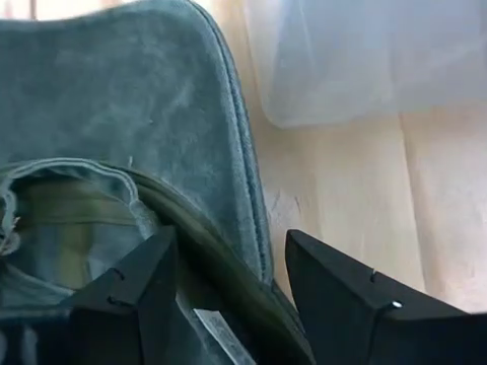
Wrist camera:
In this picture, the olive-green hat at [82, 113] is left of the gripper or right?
left
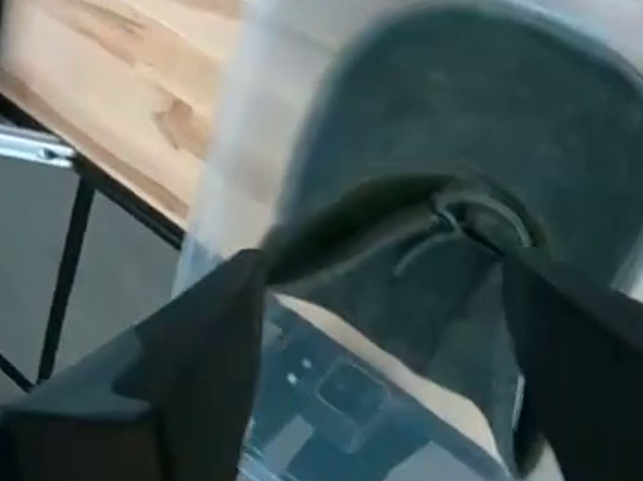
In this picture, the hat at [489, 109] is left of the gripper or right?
right
